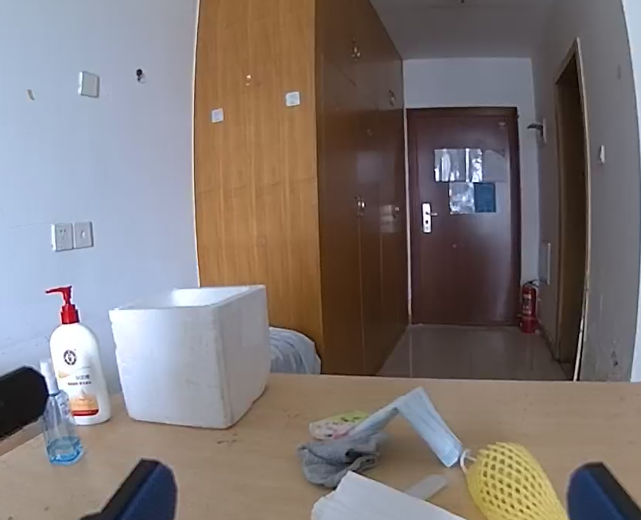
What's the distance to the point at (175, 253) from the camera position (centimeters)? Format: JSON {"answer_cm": 193.7}
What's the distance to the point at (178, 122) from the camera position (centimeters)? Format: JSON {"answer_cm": 194.7}
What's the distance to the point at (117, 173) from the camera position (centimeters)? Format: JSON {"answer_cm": 160.2}
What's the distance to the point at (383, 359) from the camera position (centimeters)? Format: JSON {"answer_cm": 317.5}
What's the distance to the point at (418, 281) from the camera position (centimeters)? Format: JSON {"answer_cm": 427.9}
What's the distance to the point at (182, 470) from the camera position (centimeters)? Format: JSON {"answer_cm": 46.2}
